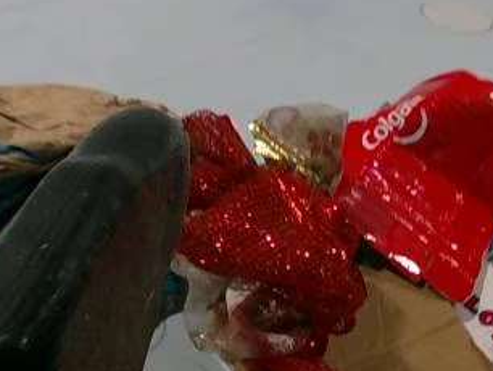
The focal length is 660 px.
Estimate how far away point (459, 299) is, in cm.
20.2
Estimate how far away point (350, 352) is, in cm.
18.4
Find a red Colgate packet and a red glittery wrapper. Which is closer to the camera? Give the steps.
Red Colgate packet: at (439, 165), depth ≈ 24.6 cm
Red glittery wrapper: at (263, 229), depth ≈ 16.8 cm
Depths: 16.8 < 24.6
Answer: red glittery wrapper
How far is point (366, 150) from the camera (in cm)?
23.3
